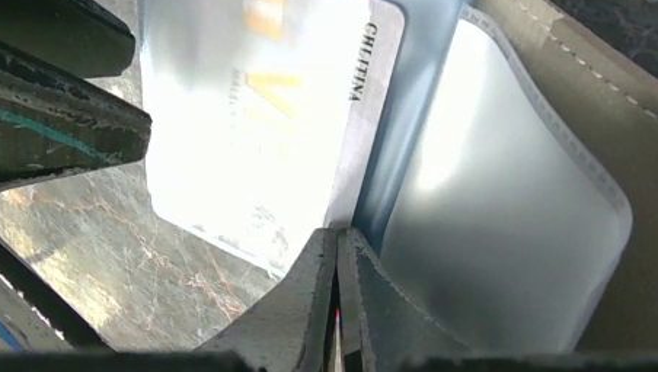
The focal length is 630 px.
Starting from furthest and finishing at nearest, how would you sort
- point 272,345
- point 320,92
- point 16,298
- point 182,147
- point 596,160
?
point 16,298 > point 182,147 > point 320,92 > point 596,160 > point 272,345

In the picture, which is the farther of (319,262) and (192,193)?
(192,193)

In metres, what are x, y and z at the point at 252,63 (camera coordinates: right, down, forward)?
(-0.016, -0.026, 0.131)

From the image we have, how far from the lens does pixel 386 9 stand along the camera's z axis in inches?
4.40

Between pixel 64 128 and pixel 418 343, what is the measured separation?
7.3cm

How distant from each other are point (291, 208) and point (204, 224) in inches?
1.24

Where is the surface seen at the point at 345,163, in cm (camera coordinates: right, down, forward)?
(0.4, -0.5, 13.5)

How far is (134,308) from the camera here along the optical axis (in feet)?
0.853

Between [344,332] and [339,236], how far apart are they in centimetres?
4.9

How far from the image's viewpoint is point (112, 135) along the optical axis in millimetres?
121

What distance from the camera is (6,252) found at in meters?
0.330

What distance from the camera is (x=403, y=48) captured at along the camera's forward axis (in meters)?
0.116

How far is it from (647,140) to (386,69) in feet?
0.154

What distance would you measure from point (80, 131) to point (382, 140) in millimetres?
58

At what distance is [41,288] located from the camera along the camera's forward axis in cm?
32.2

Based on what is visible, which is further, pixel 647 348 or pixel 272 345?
pixel 647 348

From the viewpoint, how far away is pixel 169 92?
14.7 centimetres

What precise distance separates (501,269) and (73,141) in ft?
0.279

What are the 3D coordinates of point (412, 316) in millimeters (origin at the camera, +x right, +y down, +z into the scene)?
(12, 19, 91)

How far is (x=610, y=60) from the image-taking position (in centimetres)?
9.9

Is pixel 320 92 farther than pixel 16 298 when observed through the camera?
No

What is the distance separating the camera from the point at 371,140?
129 mm

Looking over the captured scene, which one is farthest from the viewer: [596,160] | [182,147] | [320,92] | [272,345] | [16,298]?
[16,298]
